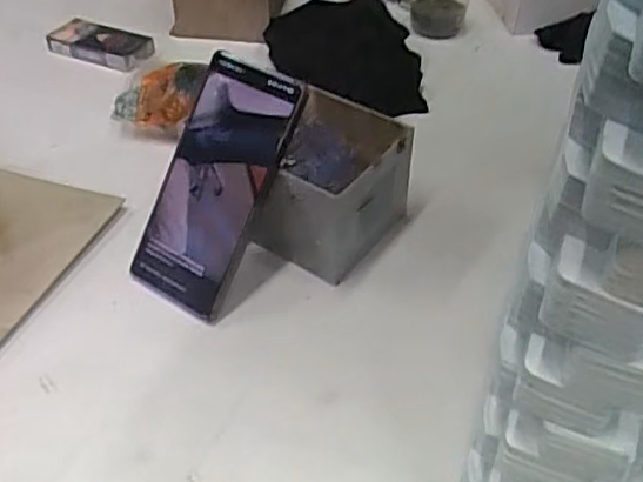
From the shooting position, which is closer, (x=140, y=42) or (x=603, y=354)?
(x=603, y=354)

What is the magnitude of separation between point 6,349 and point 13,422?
54mm

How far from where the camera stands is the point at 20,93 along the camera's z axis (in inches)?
30.09

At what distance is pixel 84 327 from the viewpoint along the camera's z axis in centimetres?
46.2

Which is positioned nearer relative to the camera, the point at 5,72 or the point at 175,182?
the point at 175,182

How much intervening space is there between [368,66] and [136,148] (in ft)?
0.828

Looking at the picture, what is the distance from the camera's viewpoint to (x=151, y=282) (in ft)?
1.579

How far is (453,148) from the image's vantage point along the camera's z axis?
625mm

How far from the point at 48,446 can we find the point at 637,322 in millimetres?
326

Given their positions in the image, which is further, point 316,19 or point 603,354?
point 316,19

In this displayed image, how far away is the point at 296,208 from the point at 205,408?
13.5cm

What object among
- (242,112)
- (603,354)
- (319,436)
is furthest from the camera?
(242,112)

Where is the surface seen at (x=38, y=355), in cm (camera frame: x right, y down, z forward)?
(-17.6, 7.1, 44.4)

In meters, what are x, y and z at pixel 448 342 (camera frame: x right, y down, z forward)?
(0.084, 0.067, 0.465)

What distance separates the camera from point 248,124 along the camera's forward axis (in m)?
0.457

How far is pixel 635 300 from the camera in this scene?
0.700 ft

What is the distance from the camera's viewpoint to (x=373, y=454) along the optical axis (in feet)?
1.314

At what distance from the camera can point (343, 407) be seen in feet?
1.387

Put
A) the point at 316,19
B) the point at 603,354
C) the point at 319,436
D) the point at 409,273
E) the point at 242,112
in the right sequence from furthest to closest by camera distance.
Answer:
the point at 316,19, the point at 409,273, the point at 242,112, the point at 319,436, the point at 603,354

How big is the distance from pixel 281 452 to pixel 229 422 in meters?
0.035

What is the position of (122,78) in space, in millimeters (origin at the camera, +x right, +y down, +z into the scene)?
(-194, -159, 694)

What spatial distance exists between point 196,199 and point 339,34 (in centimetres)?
29.8

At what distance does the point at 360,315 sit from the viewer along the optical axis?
18.73 inches
